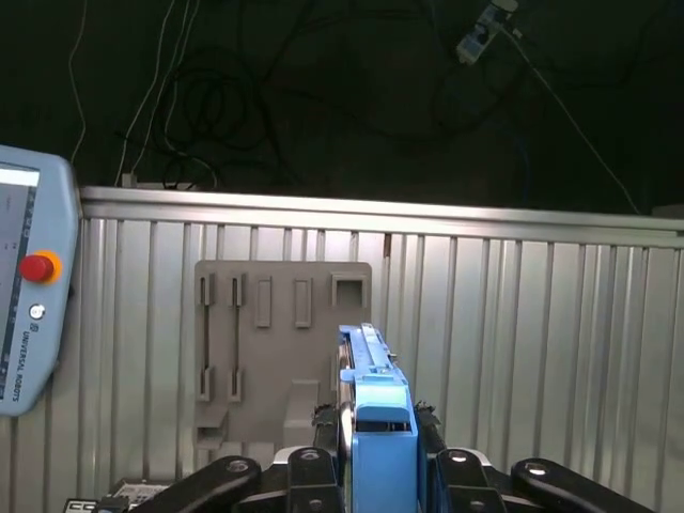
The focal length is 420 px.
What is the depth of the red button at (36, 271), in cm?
45.0
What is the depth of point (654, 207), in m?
1.327
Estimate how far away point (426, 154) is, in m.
1.310
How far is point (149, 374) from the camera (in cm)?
50.8
